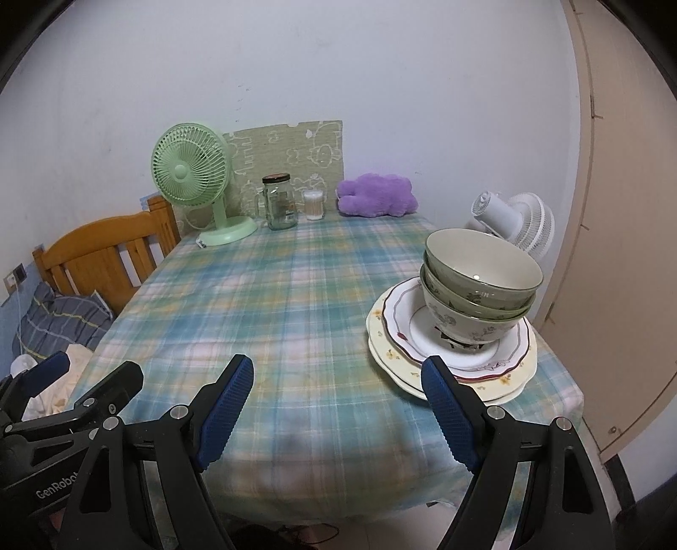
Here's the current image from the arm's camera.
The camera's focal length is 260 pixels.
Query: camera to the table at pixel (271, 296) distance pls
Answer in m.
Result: approximately 0.418 metres
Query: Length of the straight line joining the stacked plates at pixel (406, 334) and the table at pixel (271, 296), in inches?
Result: approximately 9.2 inches
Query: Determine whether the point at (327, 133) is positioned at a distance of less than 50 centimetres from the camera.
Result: no
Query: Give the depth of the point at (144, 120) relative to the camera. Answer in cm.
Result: approximately 52.0 centimetres
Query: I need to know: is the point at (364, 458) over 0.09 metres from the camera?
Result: yes
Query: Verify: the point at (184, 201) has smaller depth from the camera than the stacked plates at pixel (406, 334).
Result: no
